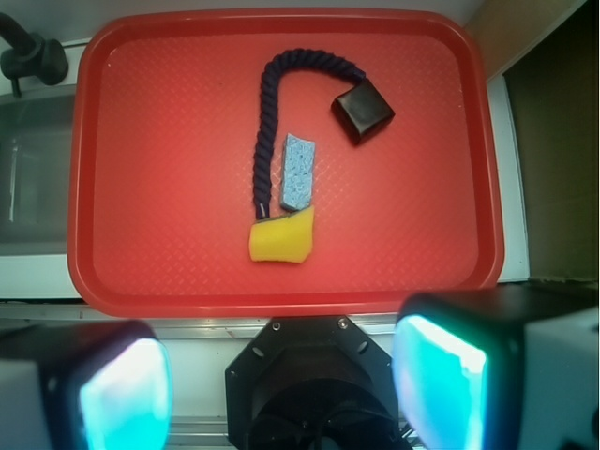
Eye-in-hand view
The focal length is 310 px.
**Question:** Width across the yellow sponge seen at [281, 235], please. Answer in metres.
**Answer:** About 0.058 m.

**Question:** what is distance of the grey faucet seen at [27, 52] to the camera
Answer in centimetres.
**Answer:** About 27.6 cm from the camera.

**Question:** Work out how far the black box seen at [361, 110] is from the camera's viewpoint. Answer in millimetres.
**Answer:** 293 mm or so.

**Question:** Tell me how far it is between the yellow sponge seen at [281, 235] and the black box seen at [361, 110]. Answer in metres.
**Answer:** I'd say 0.142 m.

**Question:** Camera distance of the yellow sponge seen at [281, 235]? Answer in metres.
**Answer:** About 0.288 m from the camera.

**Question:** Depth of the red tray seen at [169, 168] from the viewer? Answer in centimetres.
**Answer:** 30.3 cm from the camera.

